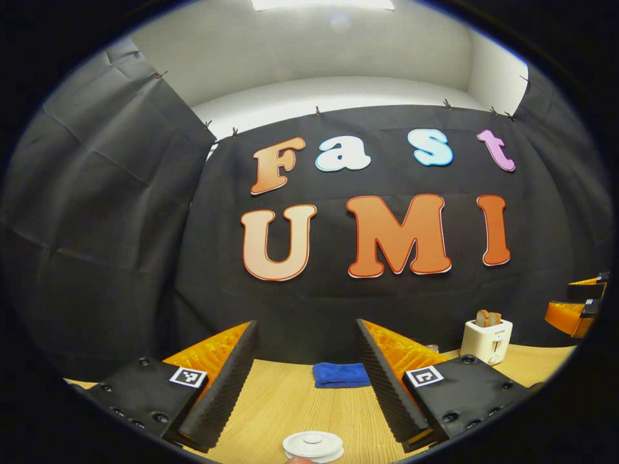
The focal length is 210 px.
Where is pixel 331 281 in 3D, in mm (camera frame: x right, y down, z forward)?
(77, 192, 686)

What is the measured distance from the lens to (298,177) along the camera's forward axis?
2.852 feet

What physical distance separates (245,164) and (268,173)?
0.622ft

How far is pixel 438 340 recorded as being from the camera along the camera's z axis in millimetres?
498

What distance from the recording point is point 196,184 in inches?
38.32

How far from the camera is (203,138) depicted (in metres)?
1.04

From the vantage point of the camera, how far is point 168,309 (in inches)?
26.19

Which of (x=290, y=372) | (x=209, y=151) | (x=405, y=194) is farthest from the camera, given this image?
(x=209, y=151)

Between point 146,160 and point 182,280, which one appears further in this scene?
point 182,280

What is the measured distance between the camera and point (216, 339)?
0.10 meters

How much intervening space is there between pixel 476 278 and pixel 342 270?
487 millimetres

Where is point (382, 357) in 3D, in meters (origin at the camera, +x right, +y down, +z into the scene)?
(0.041, 0.078, 0.088)

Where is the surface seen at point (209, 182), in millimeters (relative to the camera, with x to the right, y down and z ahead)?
(-524, -301, 970)

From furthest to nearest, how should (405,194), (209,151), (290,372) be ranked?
(209,151) → (405,194) → (290,372)

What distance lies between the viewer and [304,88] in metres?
1.55

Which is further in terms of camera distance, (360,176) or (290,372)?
(360,176)

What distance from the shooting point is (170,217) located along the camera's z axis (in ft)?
2.48

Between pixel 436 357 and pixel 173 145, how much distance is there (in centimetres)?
116.7

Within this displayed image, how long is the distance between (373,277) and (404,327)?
0.23m

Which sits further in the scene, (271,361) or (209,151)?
(209,151)

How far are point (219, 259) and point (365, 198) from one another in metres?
0.67

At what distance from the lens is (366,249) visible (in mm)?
683

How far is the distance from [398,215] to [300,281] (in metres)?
0.44
